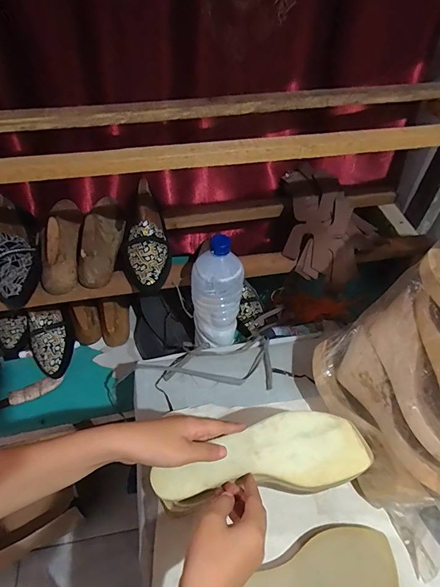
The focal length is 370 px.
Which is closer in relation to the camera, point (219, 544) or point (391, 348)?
point (219, 544)

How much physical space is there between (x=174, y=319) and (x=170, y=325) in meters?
0.015

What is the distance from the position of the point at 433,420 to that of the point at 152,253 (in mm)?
467

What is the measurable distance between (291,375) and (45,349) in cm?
46.4

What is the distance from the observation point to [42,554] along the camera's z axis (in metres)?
1.022

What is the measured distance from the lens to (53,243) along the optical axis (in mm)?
611

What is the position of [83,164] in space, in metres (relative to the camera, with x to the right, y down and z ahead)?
(-0.168, -0.158, 0.460)

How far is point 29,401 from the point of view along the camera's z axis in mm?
699

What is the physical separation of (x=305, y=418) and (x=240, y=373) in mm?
166

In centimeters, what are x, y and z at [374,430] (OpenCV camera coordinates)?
(20.1, 17.8, 48.6)

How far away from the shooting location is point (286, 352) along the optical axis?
25.27 inches

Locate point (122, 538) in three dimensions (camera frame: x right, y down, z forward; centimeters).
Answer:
(-27.8, 69.7, 106.4)

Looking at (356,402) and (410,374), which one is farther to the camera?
(356,402)

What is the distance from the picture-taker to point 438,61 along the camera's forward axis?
30.85 inches

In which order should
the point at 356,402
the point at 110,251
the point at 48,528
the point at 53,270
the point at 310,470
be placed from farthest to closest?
the point at 48,528 > the point at 110,251 > the point at 53,270 > the point at 356,402 > the point at 310,470

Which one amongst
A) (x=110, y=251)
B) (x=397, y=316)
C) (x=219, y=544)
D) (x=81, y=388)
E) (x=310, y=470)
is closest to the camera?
(x=219, y=544)

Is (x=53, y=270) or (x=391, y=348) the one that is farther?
(x=53, y=270)

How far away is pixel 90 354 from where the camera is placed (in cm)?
76.9

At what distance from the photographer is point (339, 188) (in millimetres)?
784

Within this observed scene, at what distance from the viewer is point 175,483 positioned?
0.400m

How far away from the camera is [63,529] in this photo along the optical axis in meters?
0.983

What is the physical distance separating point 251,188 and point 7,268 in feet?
1.714

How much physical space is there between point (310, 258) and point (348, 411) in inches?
11.65
